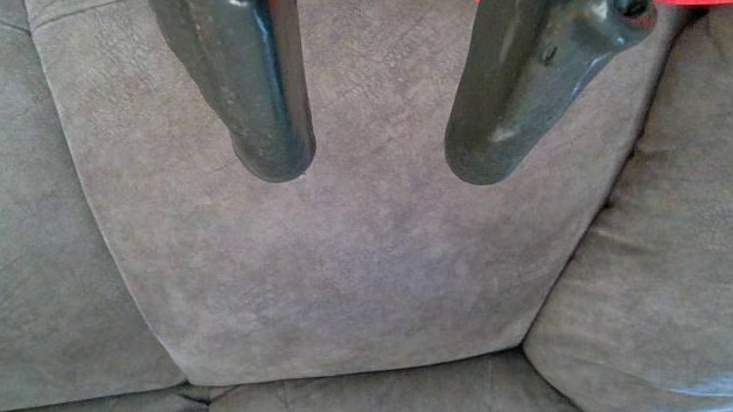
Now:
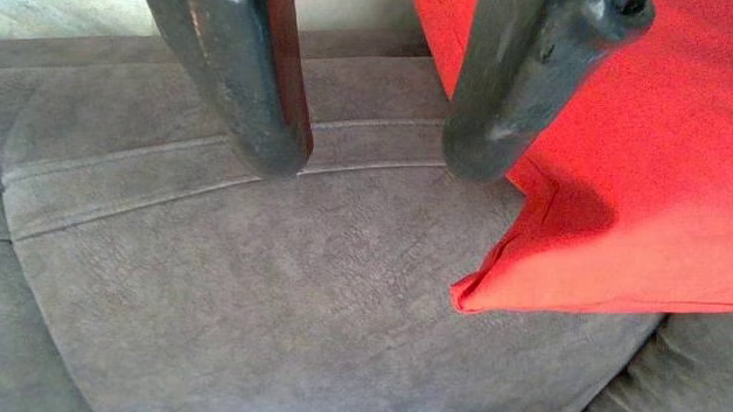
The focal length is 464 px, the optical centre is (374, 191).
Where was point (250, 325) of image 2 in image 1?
hidden
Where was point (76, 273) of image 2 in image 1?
[95, 56]
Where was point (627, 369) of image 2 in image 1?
[609, 193]
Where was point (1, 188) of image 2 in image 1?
out of view
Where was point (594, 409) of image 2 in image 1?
[580, 252]
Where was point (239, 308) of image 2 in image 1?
hidden
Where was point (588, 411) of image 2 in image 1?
[575, 257]
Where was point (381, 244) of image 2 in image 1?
[381, 24]
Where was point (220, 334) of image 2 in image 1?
hidden
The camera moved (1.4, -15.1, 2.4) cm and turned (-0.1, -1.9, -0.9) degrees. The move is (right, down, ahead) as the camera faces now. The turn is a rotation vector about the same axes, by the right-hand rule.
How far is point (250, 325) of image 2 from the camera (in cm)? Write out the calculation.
Match in image 1: hidden, so can't triangulate
Estimated depth: about 31.4 cm
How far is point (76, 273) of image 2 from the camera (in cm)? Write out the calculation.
Match in image 1: (95, 56)
Lens distortion: small
Without the rotation = (95, 56) rotated by (0.1, 1.9, 0.9) degrees = (118, 54)
Disparity in y = 54 - 273 = -219 px
Pixels from centre = 54 - 191 = -137 px
Depth = (focal length * move down - pixels from centre * move ahead) / disparity = (464 * (-15.1) - (-137) * 2.4) / (-219) = (-7006.4 - (-328.8)) / (-219) = -6677.6 / (-219) = 30.5 cm
